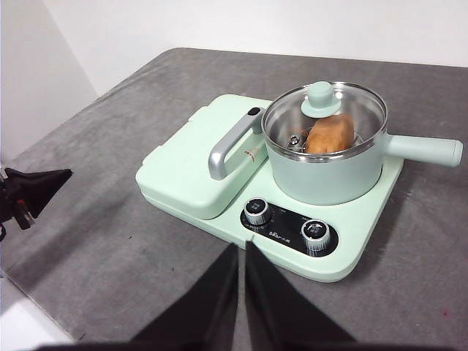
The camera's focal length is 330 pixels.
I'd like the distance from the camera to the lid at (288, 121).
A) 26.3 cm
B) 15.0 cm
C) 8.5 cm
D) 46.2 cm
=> D
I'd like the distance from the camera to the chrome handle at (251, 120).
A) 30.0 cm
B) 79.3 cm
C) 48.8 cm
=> C
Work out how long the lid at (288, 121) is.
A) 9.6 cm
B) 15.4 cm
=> B
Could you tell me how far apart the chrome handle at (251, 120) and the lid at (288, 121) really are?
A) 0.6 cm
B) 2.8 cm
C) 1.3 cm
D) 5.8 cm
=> D
